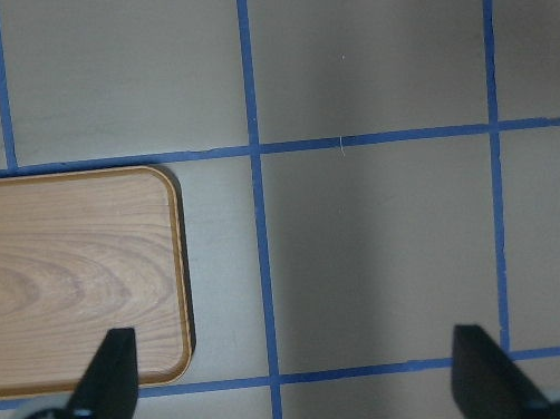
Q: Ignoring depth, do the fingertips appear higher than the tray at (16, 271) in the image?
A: No.
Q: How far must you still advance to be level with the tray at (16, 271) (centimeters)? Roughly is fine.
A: 35 cm.
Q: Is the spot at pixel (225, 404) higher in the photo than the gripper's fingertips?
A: No.
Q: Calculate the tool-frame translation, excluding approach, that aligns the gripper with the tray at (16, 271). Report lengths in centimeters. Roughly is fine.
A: Left: 25 cm, then down: 10 cm.
